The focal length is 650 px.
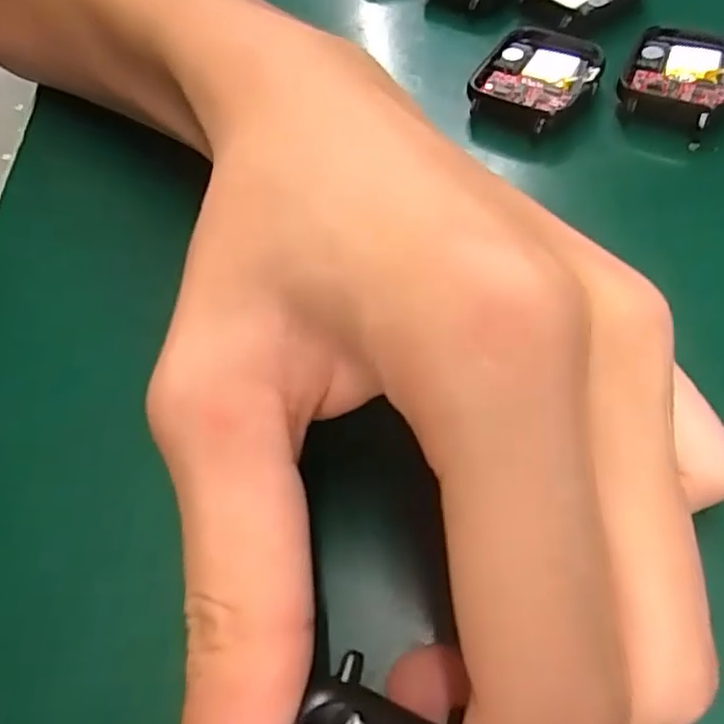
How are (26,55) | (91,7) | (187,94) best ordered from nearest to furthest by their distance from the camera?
(187,94)
(91,7)
(26,55)

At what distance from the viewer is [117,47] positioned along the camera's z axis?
0.575 ft

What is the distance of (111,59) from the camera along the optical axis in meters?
0.181

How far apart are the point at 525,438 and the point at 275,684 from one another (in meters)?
0.051

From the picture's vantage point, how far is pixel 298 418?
11.3cm

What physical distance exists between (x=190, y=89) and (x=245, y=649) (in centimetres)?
11.9

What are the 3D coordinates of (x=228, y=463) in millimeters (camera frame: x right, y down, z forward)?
(-21, 16, 107)

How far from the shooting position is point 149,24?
0.160 m

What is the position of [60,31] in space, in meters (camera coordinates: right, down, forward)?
(-0.090, -0.099, 0.197)

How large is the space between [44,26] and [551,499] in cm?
21.2

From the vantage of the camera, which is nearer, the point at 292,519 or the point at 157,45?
the point at 292,519

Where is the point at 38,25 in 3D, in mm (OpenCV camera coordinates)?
(-101, -105, 206)

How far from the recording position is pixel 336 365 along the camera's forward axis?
0.345 ft

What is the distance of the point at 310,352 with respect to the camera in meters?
0.108

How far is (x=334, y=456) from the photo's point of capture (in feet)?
0.473

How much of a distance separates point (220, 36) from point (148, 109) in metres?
0.047

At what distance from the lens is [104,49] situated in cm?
18.2

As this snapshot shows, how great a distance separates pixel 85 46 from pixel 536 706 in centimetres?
20.0

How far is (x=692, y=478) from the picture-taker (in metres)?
0.123

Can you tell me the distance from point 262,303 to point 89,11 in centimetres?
12.8

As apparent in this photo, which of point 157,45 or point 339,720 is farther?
point 157,45

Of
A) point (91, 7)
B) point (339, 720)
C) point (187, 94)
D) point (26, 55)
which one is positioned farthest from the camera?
point (26, 55)

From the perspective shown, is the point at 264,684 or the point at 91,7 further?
the point at 91,7
